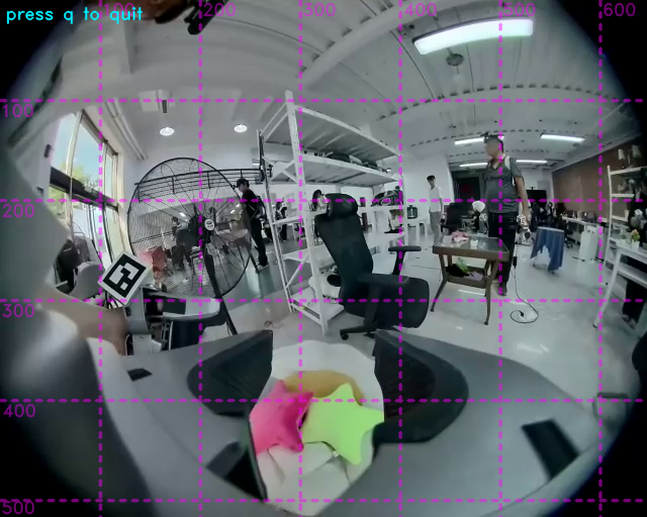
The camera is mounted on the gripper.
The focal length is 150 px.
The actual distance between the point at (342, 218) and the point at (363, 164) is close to 128 centimetres.
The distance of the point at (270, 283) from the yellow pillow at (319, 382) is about 137 centimetres.
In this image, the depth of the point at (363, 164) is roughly 181 centimetres.
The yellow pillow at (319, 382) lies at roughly 65 centimetres from the camera.
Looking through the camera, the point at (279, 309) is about 163 centimetres away.
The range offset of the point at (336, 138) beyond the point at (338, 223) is 49 centimetres.
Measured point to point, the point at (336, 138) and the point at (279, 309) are 204 centimetres apart.
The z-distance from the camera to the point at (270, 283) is 184 centimetres.
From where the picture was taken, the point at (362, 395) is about 54 centimetres away.
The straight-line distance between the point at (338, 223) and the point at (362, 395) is 98 centimetres.
